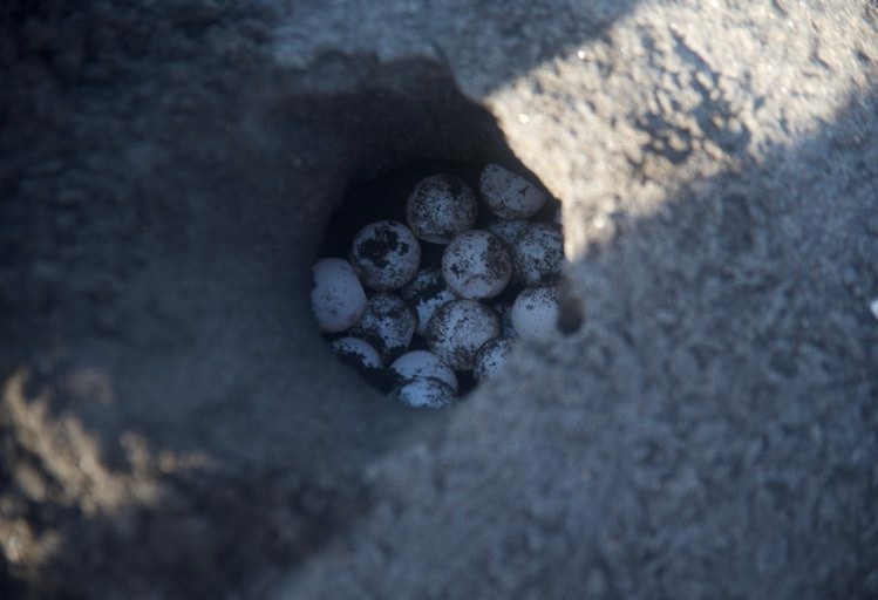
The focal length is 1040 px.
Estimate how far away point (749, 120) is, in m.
0.48
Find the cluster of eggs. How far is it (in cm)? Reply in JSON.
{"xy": [442, 293], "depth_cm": 62.1}
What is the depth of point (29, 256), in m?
0.45
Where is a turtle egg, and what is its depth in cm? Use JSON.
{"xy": [335, 295], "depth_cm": 57.0}
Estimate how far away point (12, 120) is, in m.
0.46
